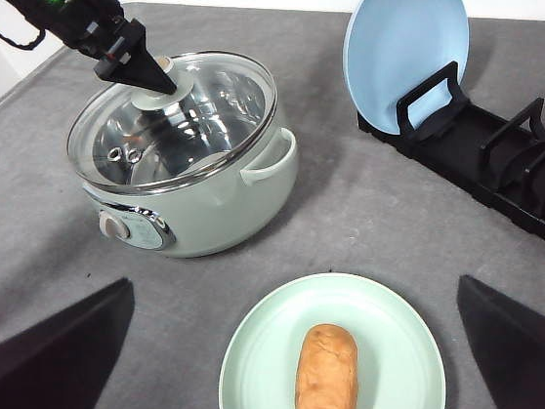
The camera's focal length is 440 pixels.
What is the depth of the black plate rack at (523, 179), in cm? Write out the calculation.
Physical size ≈ 12.8 cm
Opposite edges: (476, 199), (538, 99)
Apparent size = √((538 - 476)² + (199 - 99)²) = 118 px
Distance = focal length · physical size / apparent size = 440 · 12.8 / 118 = 47.7 cm
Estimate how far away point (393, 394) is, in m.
0.388
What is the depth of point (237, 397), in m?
0.407
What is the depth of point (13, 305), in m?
0.540
